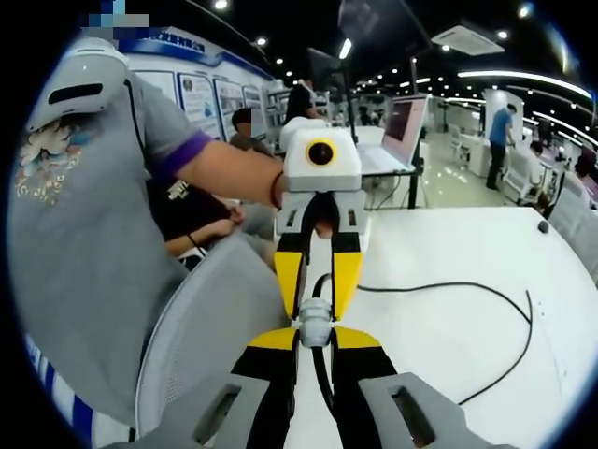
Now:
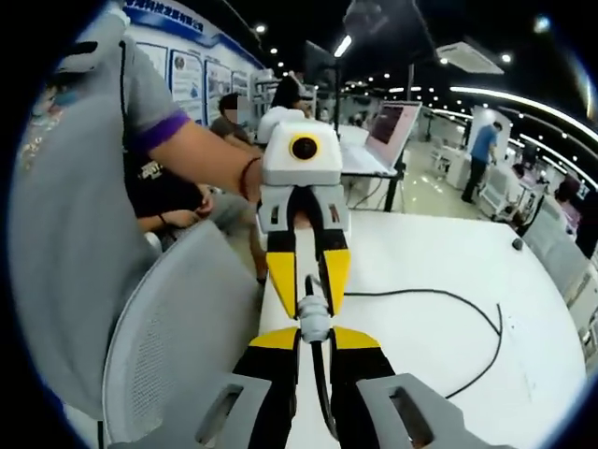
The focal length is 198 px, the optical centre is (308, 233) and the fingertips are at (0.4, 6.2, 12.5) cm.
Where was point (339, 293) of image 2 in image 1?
[346, 295]
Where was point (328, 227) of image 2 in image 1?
[343, 231]
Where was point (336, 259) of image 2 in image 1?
[346, 262]
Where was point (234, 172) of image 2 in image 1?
[264, 184]
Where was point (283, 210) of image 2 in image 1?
[300, 214]
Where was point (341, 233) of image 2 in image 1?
[356, 236]
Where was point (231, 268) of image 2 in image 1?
[259, 279]
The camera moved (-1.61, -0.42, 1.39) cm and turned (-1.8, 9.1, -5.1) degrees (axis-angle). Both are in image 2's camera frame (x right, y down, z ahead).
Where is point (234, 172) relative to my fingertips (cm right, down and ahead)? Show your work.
Match in image 1: (264, 184)
Lens distortion: too large to triangulate
Depth ≈ 28.7 cm
Right of the camera ≈ -11.6 cm
Down from the camera ≈ -9.6 cm
From the fingertips = (right, down, depth) - fingertips = (-11.6, -9.6, 28.7) - (0.4, 6.2, 12.5) = (-12.0, -15.8, 16.2) cm
Would the fingertips close on that exact spot? no
